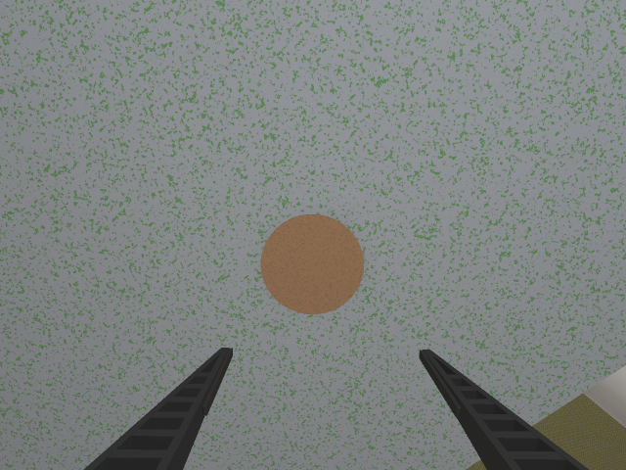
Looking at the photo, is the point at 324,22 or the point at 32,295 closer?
the point at 324,22

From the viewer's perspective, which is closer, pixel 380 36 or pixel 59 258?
pixel 380 36

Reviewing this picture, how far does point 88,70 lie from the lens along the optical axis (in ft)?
0.91

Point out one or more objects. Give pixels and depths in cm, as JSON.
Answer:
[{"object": "coaster", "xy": [312, 263], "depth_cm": 30.4}]

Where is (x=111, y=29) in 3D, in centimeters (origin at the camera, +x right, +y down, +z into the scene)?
(-17.6, -17.9, 27.1)

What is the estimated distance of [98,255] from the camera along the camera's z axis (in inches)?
12.20

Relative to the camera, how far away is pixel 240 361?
1.082 feet

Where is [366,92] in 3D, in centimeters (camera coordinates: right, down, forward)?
(4.8, -12.7, 27.8)

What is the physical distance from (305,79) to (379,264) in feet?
0.61

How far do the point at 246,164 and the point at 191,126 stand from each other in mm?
61

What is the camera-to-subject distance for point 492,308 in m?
0.32

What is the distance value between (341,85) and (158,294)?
0.27 metres

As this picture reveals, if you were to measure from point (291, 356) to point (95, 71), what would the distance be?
32.8cm

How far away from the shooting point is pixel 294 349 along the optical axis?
1.070 ft

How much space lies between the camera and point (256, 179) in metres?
0.29

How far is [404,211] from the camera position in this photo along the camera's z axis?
29.7cm

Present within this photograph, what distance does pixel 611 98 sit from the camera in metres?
0.28

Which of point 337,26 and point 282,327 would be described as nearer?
point 337,26
